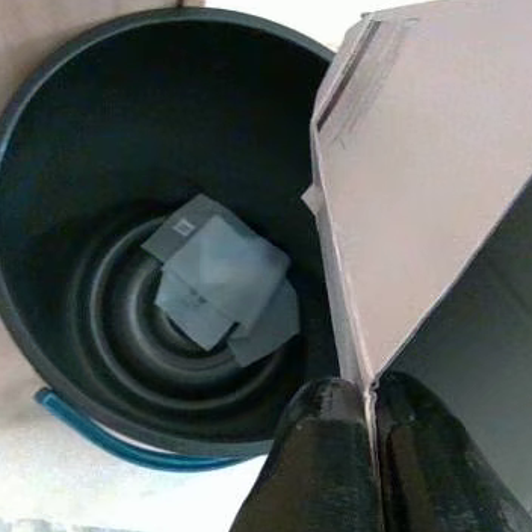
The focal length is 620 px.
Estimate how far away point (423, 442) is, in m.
0.07
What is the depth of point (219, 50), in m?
0.41
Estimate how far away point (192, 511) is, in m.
0.62
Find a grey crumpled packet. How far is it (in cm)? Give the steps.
Position in the image: (221, 283)
Edges: (164, 224), (283, 342)
Apparent size = √((283 - 164)² + (342 - 224)²) = 168 px
Physical size ≈ 17.3 cm
Depth = focal length × physical size / apparent size = 620 × 17.3 / 168 = 63.8 cm
